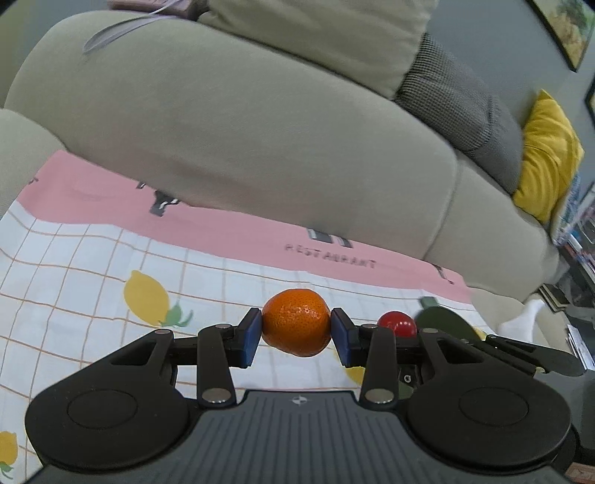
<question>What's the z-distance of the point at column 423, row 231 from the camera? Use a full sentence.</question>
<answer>From the lens, the point at column 423, row 231 is about 22.2 inches away.</answer>
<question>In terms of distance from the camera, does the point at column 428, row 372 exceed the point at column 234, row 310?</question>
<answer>No.</answer>
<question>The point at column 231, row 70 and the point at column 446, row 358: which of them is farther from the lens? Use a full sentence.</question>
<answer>From the camera's viewpoint, the farther of the point at column 231, row 70 and the point at column 446, row 358 is the point at column 231, row 70.</answer>
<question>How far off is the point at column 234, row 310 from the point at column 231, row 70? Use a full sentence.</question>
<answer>Taking depth into account, the point at column 231, row 70 and the point at column 234, row 310 are 13.9 inches apart.</answer>
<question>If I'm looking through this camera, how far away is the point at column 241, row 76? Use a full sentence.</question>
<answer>Along the camera's viewing axis, the point at column 241, row 76 is 14.4 inches out.</answer>
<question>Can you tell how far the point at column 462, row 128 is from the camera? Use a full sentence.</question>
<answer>The range from the camera to the point at column 462, row 128 is 20.2 inches.</answer>
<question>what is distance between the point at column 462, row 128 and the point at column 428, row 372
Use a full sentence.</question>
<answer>Taking depth into account, the point at column 462, row 128 and the point at column 428, row 372 are 24.9 inches apart.</answer>
